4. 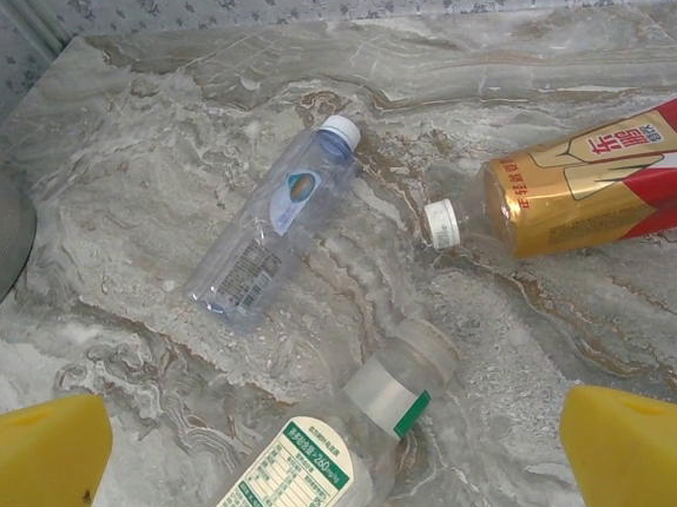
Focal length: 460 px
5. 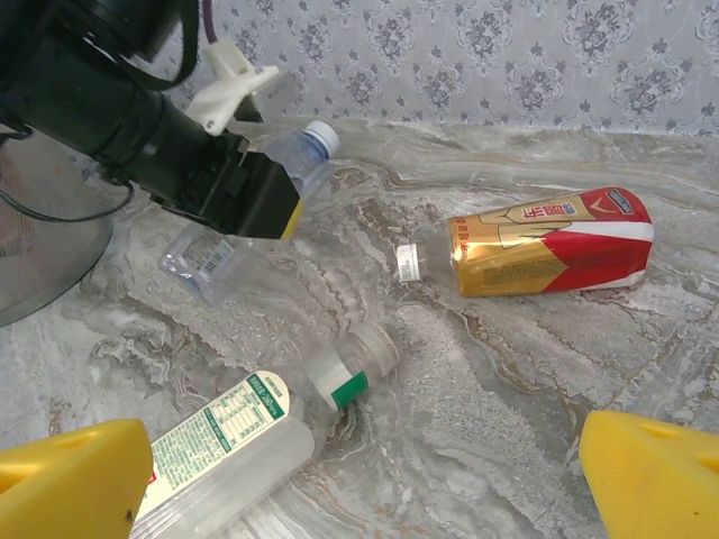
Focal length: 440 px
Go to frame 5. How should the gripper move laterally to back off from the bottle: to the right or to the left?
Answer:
left
